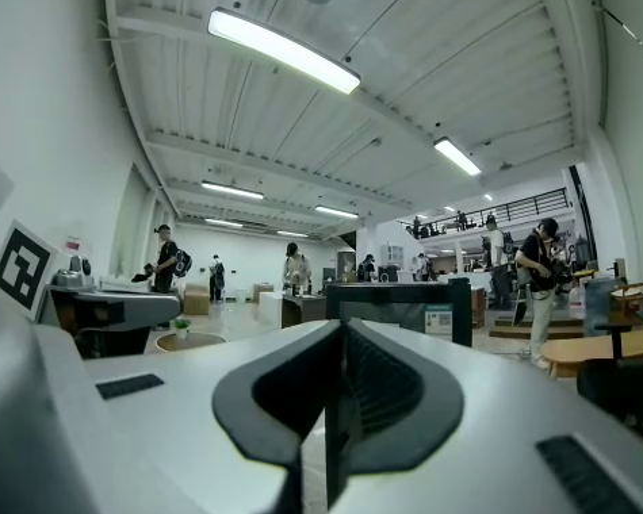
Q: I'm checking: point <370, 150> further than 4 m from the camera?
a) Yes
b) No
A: b
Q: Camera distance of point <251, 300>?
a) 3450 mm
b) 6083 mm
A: b
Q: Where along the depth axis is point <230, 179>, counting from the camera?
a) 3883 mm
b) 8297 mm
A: a
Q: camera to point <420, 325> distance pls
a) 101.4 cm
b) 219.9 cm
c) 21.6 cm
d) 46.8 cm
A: d
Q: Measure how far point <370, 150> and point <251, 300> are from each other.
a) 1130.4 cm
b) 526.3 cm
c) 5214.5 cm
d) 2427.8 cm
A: b
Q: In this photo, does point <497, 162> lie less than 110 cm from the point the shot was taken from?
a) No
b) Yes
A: a
